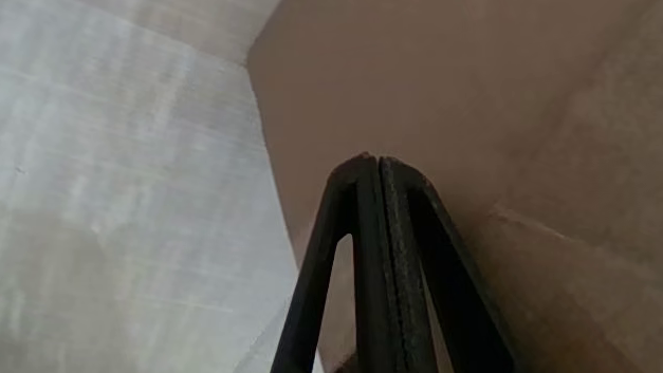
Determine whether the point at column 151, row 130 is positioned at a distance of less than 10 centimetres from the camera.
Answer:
no
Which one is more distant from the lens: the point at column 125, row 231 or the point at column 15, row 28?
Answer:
point at column 125, row 231
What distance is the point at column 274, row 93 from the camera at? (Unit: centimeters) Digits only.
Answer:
20.5
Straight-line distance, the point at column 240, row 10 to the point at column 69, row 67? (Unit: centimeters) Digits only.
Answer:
5.5
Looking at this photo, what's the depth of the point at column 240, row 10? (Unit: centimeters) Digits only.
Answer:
21.1
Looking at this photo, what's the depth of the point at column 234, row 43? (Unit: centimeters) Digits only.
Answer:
21.8
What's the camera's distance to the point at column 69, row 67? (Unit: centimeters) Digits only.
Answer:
20.9
